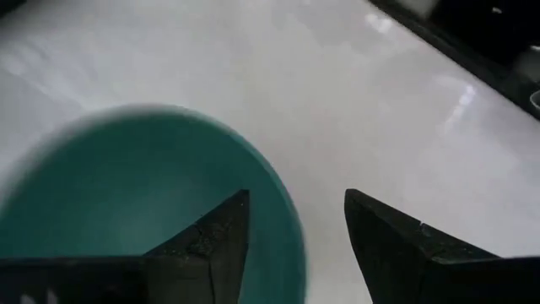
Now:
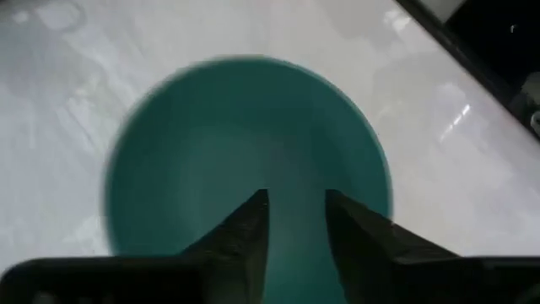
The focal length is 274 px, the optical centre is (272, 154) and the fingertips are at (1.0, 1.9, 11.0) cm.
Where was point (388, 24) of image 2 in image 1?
[370, 27]
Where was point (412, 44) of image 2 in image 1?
[397, 43]
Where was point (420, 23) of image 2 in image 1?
[402, 23]
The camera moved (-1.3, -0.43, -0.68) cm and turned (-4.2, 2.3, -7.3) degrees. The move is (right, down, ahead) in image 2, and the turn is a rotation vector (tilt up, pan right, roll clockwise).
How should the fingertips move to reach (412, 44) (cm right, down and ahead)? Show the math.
Same point in image 1: (397, 43)
Lens distortion: small
Corrected for the turn = (397, 43) rotated by (4.2, -2.3, 7.3) degrees = (402, 38)
Shift in x = 402 - 412 = -10 px
Pixels from centre = 402 - 272 = 130 px
Depth = (focal length * move right - pixels from centre * move ahead) / shift = (274 * (-1.3) - 130 * (-0.68)) / (-10) = (-356.2 - (-88.4)) / (-10) = -267.8 / (-10) = 26.8 cm
Right of the camera ~ 13.8 cm
Down from the camera ~ -10.9 cm
Offset = (right, down, depth) - fingertips = (13.8, -10.9, 26.8) - (1.0, 1.9, 11.0) = (12.8, -12.8, 15.8) cm
Between the fingers? no
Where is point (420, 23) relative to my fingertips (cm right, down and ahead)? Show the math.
Same point in image 1: (402, 23)
Lens distortion: small
Corrected for the turn = (402, 23) rotated by (4.2, -2.3, 7.3) degrees = (410, 18)
Shift in x = 410 - 420 = -10 px
Pixels from centre = 410 - 272 = 138 px
Depth = (focal length * move right - pixels from centre * move ahead) / shift = (274 * (-1.3) - 138 * (-0.68)) / (-10) = (-356.2 - (-93.84)) / (-10) = -262.36 / (-10) = 26.2 cm
Right of the camera ~ 14.4 cm
Down from the camera ~ -12.7 cm
Offset = (right, down, depth) - fingertips = (14.4, -12.7, 26.2) - (1.0, 1.9, 11.0) = (13.4, -14.6, 15.2) cm
Between the fingers? no
